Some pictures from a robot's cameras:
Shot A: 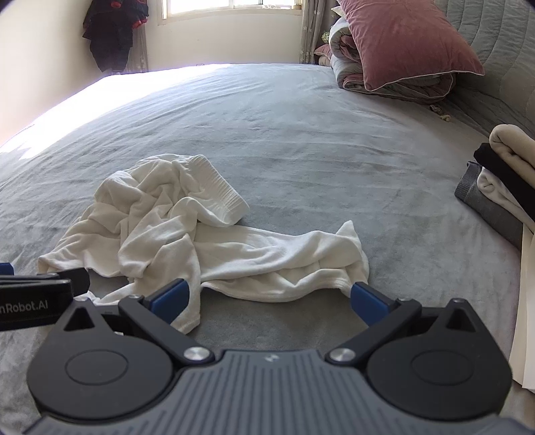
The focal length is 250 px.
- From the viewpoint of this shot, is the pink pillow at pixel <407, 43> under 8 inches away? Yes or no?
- no
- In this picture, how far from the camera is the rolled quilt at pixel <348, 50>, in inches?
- 28.3 inches
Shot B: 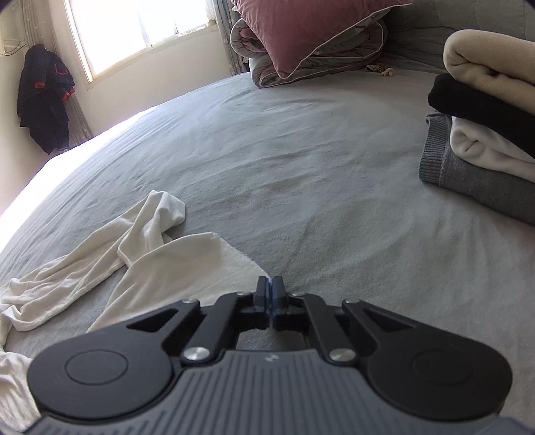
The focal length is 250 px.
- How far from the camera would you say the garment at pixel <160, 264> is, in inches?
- 7.6 inches
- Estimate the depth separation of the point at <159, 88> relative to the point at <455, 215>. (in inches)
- 69.3 inches
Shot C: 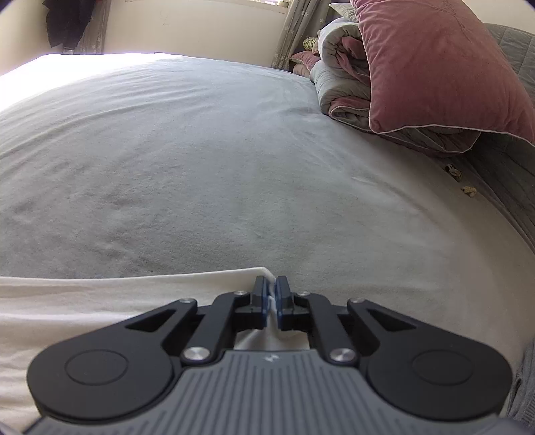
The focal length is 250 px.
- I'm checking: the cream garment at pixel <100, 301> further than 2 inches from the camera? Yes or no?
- yes
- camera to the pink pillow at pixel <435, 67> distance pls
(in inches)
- 11.8 inches
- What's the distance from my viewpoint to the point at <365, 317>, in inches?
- 2.9 inches
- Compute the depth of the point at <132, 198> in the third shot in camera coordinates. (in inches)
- 7.4 inches
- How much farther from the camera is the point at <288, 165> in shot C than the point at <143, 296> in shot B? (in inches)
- 4.9 inches
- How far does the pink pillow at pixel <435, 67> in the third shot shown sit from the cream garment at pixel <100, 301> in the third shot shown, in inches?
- 21.1 inches
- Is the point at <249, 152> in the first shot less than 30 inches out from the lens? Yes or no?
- yes
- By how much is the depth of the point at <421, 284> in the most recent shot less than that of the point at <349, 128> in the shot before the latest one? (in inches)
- 4.5 inches
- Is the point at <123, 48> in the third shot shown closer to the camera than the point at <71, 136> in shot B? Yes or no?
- yes
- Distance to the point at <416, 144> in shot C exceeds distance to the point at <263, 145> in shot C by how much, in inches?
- 8.8 inches
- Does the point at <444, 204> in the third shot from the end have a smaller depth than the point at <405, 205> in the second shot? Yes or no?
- no
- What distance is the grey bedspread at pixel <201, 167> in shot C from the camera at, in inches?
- 9.6 inches
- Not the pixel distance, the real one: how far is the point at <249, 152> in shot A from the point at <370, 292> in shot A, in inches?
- 12.7 inches
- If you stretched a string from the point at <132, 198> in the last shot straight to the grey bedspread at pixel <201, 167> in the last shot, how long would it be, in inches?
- 3.2 inches
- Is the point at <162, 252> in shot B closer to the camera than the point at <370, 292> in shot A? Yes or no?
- no
